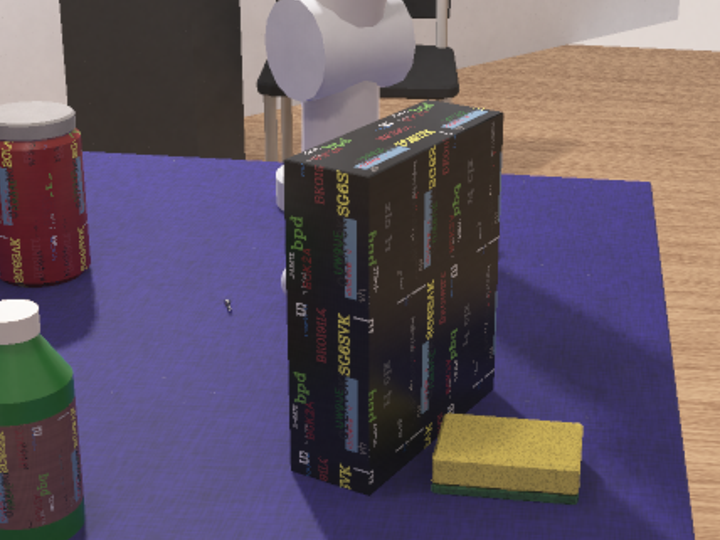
**Question:** camera to the bottle near (21, 434) distance pls
I need it in cm. Answer in a sentence.
**Answer:** From the lens, the bottle near (21, 434) is about 71.6 centimetres away.

**Question:** does the sponge near (508, 458) sit closer to the lens than the jar near (34, 194) does
(yes/no)
**Answer:** Yes.

**Question:** Estimate the distance from the camera to the box near (391, 288). I need it in cm. Answer in a sentence.
**Answer:** The box near (391, 288) is at a depth of 75.8 centimetres.

**Question:** What's the depth of pixel (64, 525) in this frame in cm? Answer in a sentence.
**Answer:** The depth of pixel (64, 525) is 74.9 centimetres.

